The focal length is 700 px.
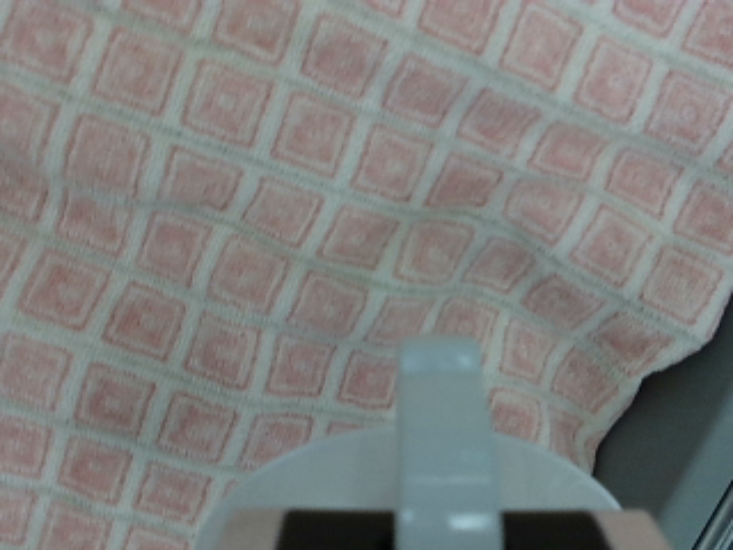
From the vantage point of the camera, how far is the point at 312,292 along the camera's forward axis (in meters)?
0.189

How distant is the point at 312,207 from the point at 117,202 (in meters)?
0.050

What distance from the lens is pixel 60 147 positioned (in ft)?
0.565

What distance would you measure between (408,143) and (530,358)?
76 millimetres

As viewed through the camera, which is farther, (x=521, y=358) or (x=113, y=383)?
(x=521, y=358)

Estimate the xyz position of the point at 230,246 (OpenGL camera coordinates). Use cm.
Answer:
(-3.9, 0.7, -18.6)

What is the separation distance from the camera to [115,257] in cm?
18.6

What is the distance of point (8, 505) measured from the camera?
0.197 meters

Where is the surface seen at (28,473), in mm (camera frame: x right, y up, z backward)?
(-97, -55, -195)

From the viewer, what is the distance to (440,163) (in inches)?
7.44

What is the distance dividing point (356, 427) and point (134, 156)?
9.7cm

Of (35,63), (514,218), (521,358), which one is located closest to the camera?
(35,63)

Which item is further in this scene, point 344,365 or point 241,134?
point 344,365

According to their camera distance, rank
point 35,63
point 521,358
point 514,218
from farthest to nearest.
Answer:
point 521,358, point 514,218, point 35,63

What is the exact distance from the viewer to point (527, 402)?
212 mm

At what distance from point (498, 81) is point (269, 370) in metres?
0.098

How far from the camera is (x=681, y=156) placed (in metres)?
0.191

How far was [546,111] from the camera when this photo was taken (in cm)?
18.5

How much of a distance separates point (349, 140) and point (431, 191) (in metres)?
0.026

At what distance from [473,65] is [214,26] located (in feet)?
0.211

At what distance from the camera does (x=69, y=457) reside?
7.69 inches

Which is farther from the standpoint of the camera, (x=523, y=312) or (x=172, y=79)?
(x=523, y=312)

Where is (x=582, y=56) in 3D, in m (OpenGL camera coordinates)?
(0.052, 0.055, -0.179)
